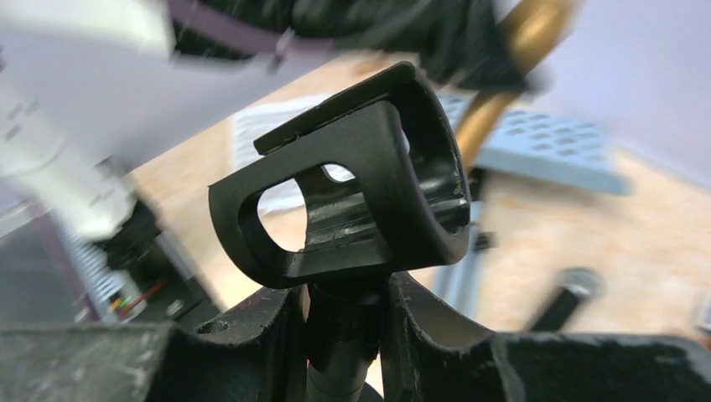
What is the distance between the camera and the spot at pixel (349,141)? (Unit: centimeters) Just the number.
6.2
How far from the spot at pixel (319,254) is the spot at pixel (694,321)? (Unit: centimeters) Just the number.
62.1
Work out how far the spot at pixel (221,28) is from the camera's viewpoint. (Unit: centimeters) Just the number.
24.5
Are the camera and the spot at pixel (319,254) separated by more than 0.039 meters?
yes
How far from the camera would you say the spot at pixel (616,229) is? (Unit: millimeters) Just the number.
570
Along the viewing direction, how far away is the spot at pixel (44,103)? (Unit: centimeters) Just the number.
59.4
